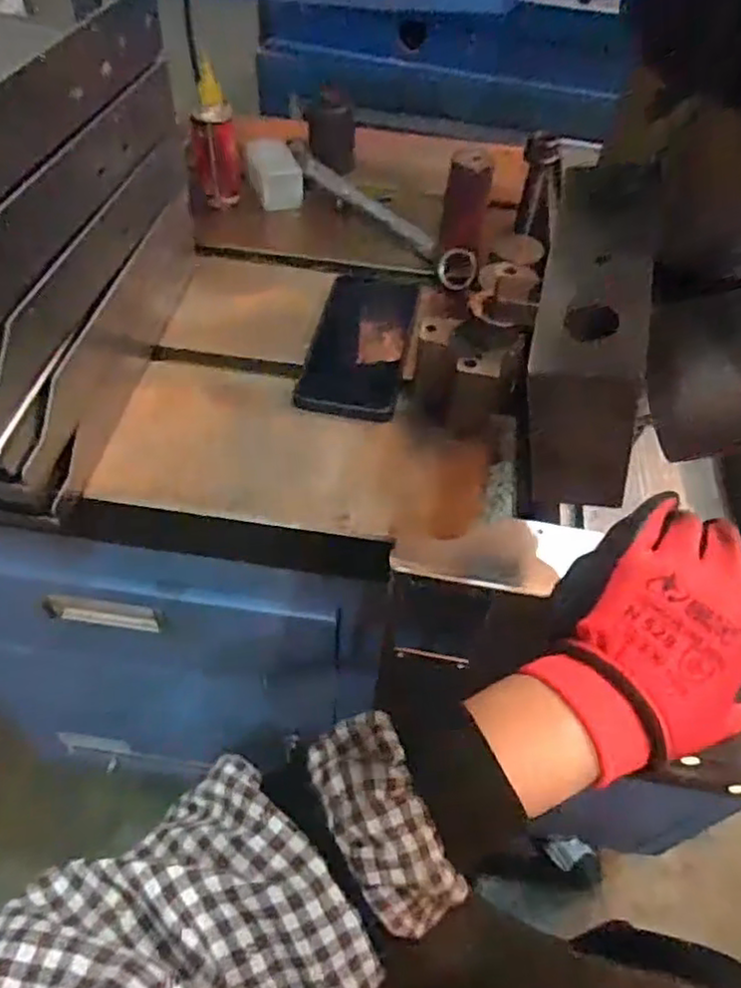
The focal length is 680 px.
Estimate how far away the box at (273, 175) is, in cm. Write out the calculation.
Opposite edges: (271, 138), (271, 212)
Physical span ≈ 7.7 cm
Span in the image = 212 - 138 = 74 px
Depth = focal length · physical span / span in the image = 680 · 7.7 / 74 = 70.8 cm
